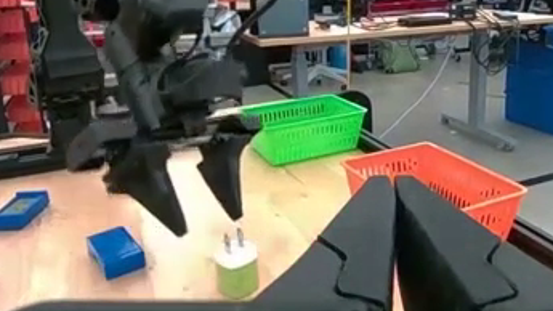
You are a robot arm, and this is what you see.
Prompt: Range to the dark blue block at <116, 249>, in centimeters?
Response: about 48.5 cm

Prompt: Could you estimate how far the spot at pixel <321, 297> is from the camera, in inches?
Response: about 2.4 in

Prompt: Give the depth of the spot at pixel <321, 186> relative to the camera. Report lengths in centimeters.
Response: about 61.5 cm

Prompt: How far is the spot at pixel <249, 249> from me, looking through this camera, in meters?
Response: about 0.456 m

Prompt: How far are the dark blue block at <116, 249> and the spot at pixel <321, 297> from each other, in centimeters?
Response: about 45.1 cm

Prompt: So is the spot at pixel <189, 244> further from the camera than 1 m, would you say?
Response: nope

